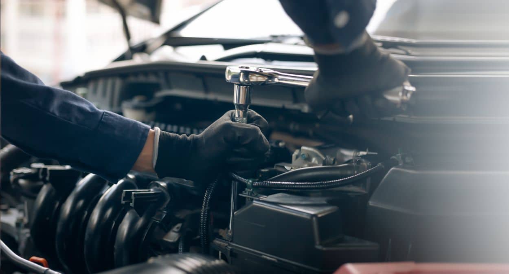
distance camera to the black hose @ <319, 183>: 103.2 centimetres
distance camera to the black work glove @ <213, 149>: 110.1 centimetres
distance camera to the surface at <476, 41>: 118.2 centimetres
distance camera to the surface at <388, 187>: 100.6 centimetres
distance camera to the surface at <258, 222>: 101.5 centimetres
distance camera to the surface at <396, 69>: 97.3 centimetres
